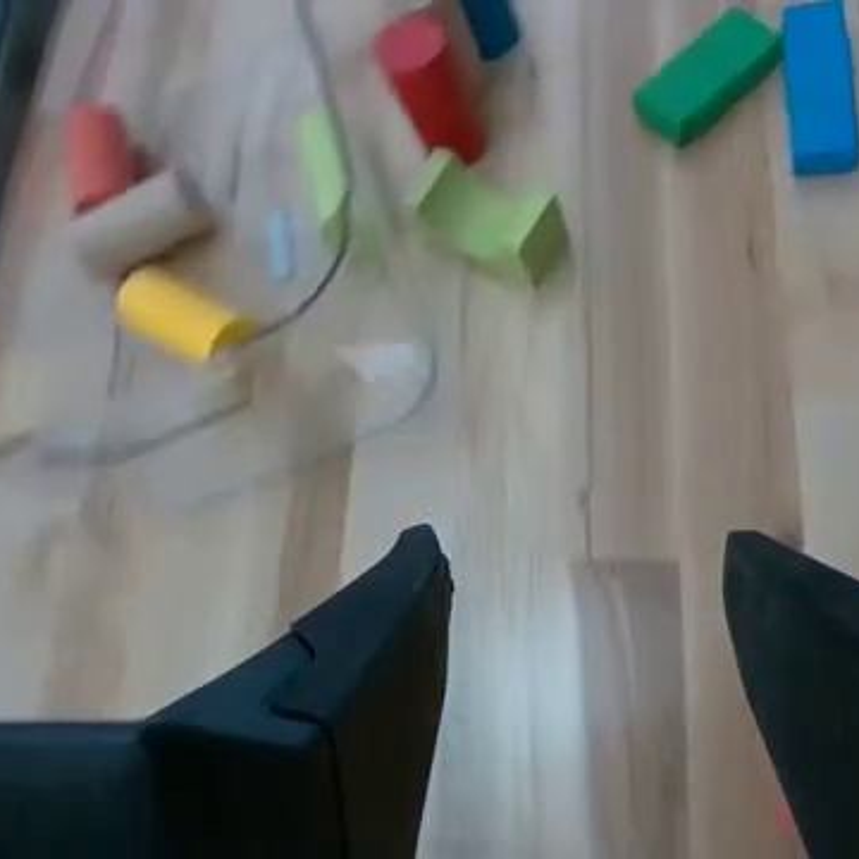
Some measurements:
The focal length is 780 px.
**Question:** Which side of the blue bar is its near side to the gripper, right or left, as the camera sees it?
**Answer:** left

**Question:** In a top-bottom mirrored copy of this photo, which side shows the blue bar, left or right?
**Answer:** right

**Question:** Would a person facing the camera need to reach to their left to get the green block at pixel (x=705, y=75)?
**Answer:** yes

